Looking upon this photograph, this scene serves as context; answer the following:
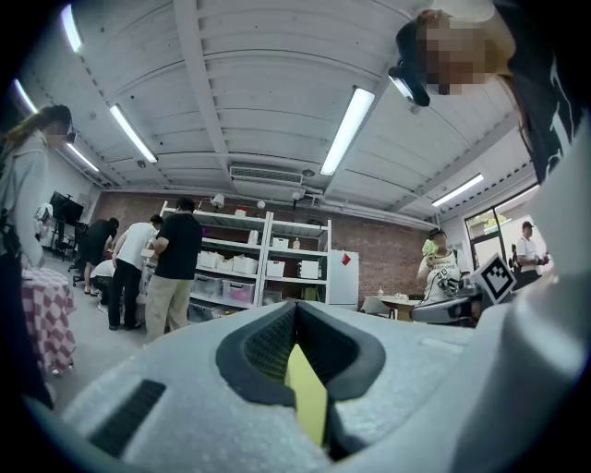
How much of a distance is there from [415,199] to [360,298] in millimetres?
2548

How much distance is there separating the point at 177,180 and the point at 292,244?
343.7 cm

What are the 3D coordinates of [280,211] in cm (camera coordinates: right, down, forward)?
(-33.2, -48.9, 307.4)

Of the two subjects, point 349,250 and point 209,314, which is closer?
point 209,314

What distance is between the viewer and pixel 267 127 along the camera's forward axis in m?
1.680

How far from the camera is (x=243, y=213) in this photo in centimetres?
229.0

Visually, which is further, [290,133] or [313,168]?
[313,168]

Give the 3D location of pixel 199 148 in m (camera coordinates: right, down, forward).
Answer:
(-1.727, -1.539, 2.009)

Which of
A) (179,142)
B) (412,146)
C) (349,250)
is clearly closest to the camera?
(412,146)

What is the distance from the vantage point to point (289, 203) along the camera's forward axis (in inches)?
117.69

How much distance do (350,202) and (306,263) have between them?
2174mm

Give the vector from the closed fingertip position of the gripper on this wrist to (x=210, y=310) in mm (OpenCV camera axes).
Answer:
(-1176, 1020, 1484)

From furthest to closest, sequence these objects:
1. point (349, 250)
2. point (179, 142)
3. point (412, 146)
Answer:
1. point (349, 250)
2. point (179, 142)
3. point (412, 146)

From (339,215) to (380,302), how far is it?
6.723 ft

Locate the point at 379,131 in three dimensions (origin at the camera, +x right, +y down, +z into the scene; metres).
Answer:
(1.160, -1.403, 1.502)

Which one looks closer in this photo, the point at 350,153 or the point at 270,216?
the point at 350,153

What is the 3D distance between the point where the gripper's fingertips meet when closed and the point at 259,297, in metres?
1.956

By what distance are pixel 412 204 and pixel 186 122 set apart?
16.369 ft

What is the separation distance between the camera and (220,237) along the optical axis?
2630mm

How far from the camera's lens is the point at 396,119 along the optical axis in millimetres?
1260

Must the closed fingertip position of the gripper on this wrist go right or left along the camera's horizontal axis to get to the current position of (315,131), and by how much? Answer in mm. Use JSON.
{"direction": "right", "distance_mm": 277}

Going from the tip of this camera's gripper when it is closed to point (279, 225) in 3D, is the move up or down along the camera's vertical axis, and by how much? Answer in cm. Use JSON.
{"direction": "up", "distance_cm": 17.2}

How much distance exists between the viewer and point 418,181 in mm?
2189

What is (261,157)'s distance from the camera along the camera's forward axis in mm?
2059

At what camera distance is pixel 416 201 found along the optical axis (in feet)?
9.108

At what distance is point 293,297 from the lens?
96.37 inches

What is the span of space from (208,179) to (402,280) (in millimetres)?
5357
